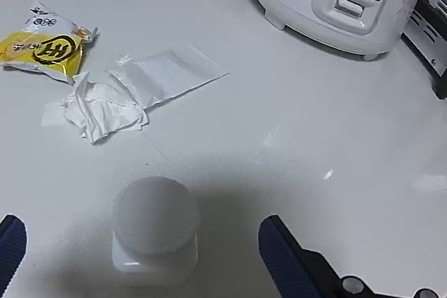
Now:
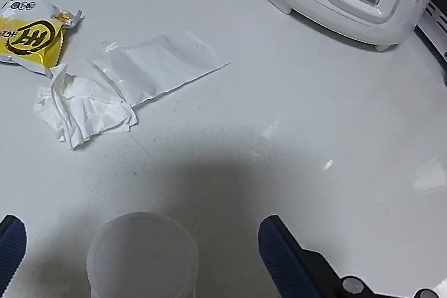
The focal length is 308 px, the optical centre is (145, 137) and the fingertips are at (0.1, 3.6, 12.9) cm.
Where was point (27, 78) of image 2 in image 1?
[51, 84]
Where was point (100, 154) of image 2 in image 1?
[116, 149]
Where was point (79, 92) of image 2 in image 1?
[98, 96]
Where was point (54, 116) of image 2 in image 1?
[78, 115]
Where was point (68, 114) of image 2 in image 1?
[90, 114]
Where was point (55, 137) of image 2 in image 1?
[78, 133]
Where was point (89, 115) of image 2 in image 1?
[107, 115]
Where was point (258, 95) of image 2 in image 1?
[254, 100]
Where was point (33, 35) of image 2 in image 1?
[55, 47]
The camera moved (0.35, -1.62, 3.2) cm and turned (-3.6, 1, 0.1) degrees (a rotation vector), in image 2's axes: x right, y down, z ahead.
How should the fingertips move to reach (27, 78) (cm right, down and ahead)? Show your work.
Match in image 1: (51, 84)
Lens distortion: too large to triangulate
Depth ≈ 23.0 cm
Right of the camera ≈ -9.4 cm
Down from the camera ≈ -4.8 cm
Offset = (right, down, depth) − fingertips = (-9.4, -4.8, 23.0) − (0.1, 3.6, 12.9) = (-9.5, -8.4, 10.1) cm
Between the fingers? no
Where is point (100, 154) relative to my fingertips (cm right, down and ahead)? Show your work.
Match in image 1: (116, 149)
Lens distortion: small
With the camera's turn undone = (116, 149) rotated by (3.6, -1, -0.1) degrees = (111, 130)
Parallax in y = 130 − 154 = -24 px
Pixels from centre = 130 − 137 = -7 px
Depth = (focal length × move down − pixels from centre × move ahead) / parallax = (308 × (-1.62) − (-7) × 3.2) / (-24) = (-498.96 − (-22.4)) / (-24) = -476.56 / (-24) = 19.9 cm
Right of the camera = (x − centre x) × depth / focal length = (100 − 145) × 19.9 / 308 = -2.9 cm
Down from the camera = (y − centre y) × depth / focal length = (154 − 137) × 19.9 / 308 = 1.1 cm
Offset = (right, down, depth) − fingertips = (-2.9, 1.1, 19.9) − (0.1, 3.6, 12.9) = (-3.0, -2.5, 7.0) cm
Between the fingers? no
